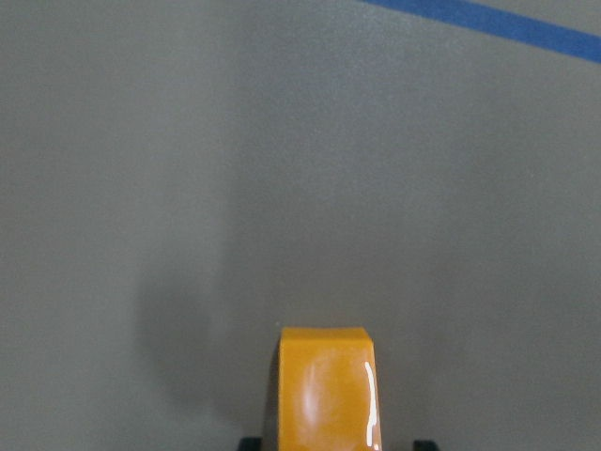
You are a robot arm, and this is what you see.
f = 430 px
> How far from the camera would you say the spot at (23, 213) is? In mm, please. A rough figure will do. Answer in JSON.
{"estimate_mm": 162}
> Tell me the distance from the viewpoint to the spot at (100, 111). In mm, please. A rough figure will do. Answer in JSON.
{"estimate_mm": 162}
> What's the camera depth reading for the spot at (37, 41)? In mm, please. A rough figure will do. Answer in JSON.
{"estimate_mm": 162}
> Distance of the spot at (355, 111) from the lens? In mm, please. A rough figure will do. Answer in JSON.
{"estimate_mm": 163}
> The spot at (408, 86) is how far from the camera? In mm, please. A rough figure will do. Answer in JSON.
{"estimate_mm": 164}
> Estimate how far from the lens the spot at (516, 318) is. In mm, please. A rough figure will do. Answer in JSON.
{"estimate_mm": 164}
